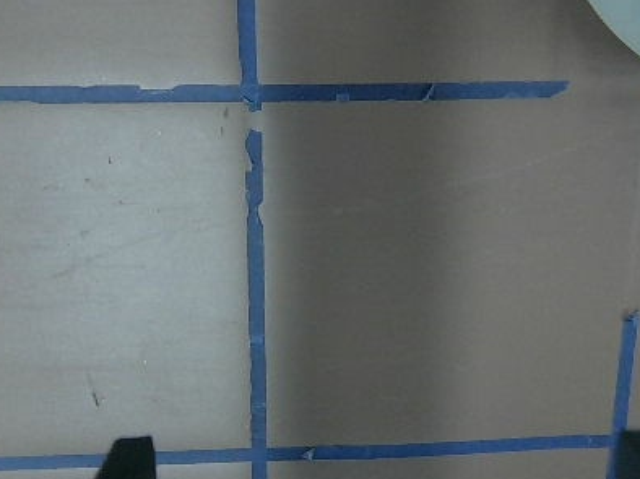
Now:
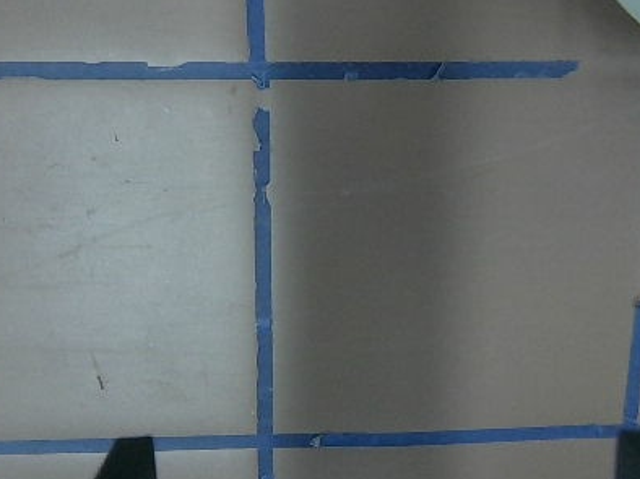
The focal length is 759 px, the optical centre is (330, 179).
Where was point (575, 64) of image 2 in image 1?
[565, 84]
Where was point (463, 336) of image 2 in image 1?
[455, 351]
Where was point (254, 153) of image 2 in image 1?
[246, 174]
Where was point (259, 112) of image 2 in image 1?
[251, 134]
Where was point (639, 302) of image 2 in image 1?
[627, 316]
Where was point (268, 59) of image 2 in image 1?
[260, 82]
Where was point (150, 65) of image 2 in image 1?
[142, 88]
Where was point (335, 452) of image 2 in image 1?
[329, 465]
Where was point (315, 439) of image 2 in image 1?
[309, 452]
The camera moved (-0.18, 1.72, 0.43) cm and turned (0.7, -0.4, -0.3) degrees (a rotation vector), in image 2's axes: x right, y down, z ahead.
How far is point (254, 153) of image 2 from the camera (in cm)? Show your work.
In image 1: (246, 174)
Lens distortion: small
With the camera's turn undone = (246, 174) rotated by (-0.7, 0.4, 0.3) degrees = (251, 183)
Parallax in y = 183 - 153 = 30 px
Pixels from centre = 183 - 179 = 4 px
Depth = (focal length * move down - pixels from centre * move ahead) / parallax = (759 * 1.72 - 4 * 0.43) / 30 = (1305.48 - 1.72) / 30 = 1303.76 / 30 = 43.5 cm
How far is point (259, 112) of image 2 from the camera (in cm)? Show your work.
In image 1: (251, 134)
Lens distortion: small
With the camera's turn undone = (251, 134) rotated by (-0.7, 0.4, 0.3) degrees = (257, 143)
Parallax in y = 143 - 112 = 31 px
Pixels from centre = 143 - 179 = -36 px
Depth = (focal length * move down - pixels from centre * move ahead) / parallax = (759 * 1.72 - (-36) * 0.43) / 31 = (1305.48 - (-15.48)) / 31 = 1320.96 / 31 = 42.6 cm
